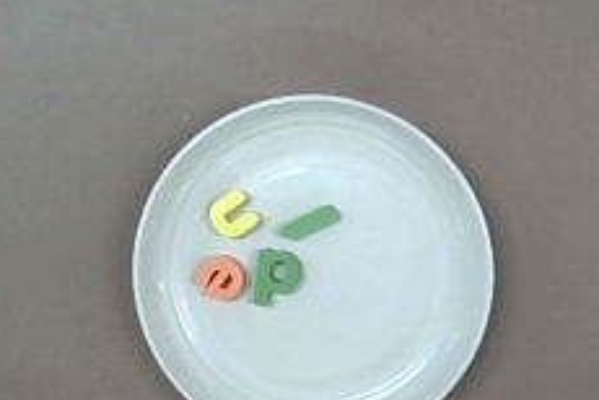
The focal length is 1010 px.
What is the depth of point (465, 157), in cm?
56.9
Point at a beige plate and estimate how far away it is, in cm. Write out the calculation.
Location: (382, 338)
Opposite edges: (133, 272), (496, 272)
Span in pixels = 496 - 133 = 363 px
True span ~ 20.1 cm
Depth = focal length * true span / span in pixels = 1010 * 20.1 / 363 = 55.9 cm
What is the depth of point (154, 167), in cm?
57.3
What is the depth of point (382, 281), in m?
0.57
